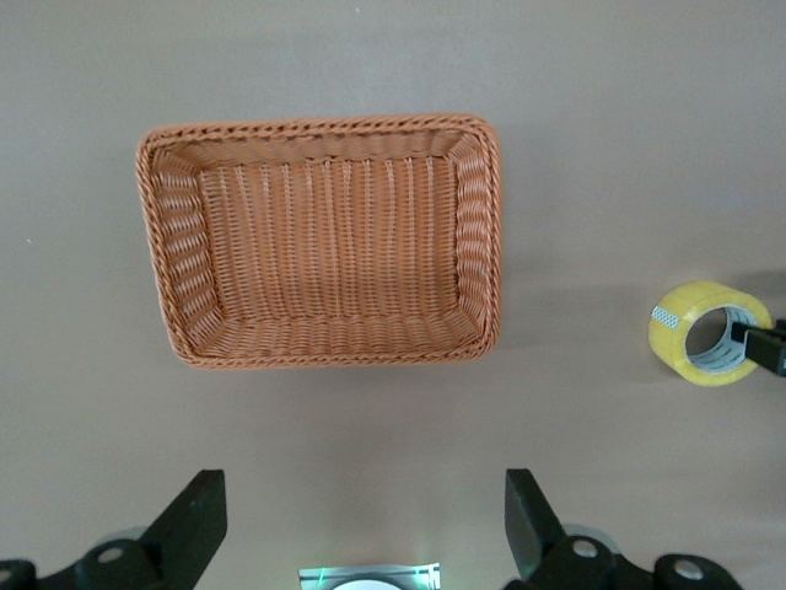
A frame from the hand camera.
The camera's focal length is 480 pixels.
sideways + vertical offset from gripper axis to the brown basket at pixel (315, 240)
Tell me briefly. Go 8.0 cm to the left and 9.6 cm up.
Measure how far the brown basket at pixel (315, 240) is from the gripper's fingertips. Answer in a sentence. Measured from the fingertips, the brown basket is 38.9 cm away.
